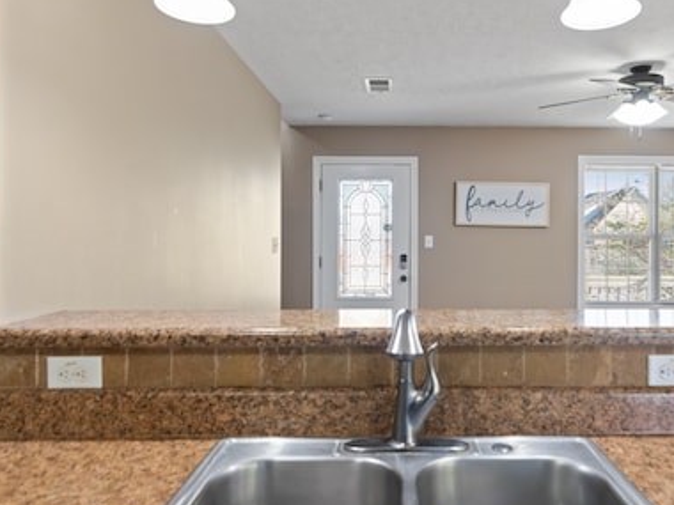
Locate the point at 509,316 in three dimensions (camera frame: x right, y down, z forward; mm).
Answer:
(433, 159, 1303)

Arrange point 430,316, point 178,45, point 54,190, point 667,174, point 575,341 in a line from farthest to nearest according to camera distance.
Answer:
point 667,174
point 178,45
point 54,190
point 430,316
point 575,341

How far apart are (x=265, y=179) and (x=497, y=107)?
2.02 m

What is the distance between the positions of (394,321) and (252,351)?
12.1 inches

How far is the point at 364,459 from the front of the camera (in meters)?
1.04

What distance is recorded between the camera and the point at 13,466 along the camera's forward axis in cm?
107

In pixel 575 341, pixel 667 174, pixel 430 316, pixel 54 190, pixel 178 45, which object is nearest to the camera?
pixel 575 341

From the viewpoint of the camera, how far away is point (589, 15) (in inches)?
47.2

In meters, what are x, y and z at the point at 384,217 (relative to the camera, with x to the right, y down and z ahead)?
(0.49, -0.35, 5.35)

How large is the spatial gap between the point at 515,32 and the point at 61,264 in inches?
94.8

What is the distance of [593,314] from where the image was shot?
130 centimetres

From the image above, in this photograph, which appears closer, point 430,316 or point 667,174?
point 430,316

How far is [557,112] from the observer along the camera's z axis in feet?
14.8

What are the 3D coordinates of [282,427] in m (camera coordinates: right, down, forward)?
(-0.11, 0.37, 1.15)

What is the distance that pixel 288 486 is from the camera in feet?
3.49

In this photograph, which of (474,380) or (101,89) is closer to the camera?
(474,380)

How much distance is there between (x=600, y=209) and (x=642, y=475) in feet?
15.8

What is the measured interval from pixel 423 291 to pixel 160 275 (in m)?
3.37

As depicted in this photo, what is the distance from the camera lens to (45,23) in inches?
59.6

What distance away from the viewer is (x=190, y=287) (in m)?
2.61

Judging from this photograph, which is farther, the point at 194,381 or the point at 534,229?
the point at 534,229

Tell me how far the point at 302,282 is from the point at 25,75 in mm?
4053

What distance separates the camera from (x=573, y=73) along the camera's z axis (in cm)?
343
